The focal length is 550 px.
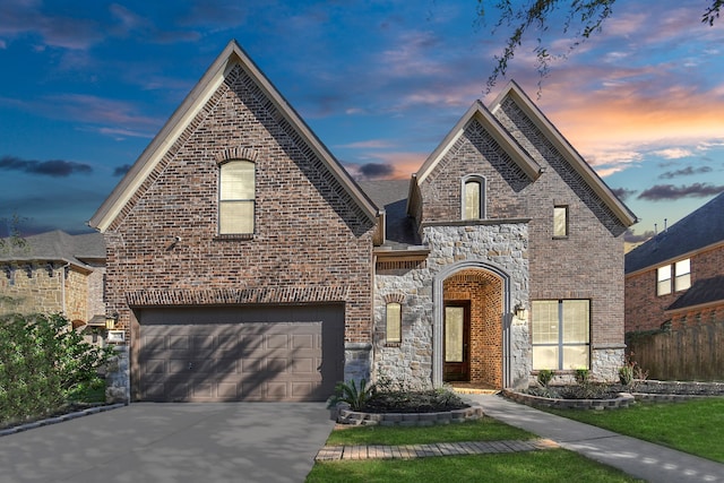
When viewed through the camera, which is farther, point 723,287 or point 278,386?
point 723,287

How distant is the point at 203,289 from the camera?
13711 mm

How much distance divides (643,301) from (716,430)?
70.4 ft

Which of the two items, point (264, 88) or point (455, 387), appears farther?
point (455, 387)

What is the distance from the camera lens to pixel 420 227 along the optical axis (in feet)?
57.5

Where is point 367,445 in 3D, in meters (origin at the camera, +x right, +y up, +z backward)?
(0.08, -3.12, -8.44)

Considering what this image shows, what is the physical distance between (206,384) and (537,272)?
36.4 feet

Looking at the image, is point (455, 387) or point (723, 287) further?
point (723, 287)

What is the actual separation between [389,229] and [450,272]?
3.12 meters

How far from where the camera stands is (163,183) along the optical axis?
14055 mm

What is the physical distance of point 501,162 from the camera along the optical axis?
17.4 metres

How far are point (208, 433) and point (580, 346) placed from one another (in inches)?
511

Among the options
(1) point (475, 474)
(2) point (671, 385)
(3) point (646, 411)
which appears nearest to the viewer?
(1) point (475, 474)

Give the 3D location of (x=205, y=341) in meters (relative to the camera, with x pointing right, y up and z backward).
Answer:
(-3.96, -2.51, -13.91)

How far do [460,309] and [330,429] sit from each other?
35.0ft

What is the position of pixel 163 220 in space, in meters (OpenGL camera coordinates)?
(-5.04, 0.55, -13.96)

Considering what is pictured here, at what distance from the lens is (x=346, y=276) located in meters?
13.5

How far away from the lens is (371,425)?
1019 centimetres

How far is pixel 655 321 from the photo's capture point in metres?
28.2

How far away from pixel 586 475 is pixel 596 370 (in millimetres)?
12340

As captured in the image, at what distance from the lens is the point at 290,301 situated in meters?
13.5

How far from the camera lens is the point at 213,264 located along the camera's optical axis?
13.8 meters

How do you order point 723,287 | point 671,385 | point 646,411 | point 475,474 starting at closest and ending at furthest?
point 475,474 < point 646,411 < point 671,385 < point 723,287
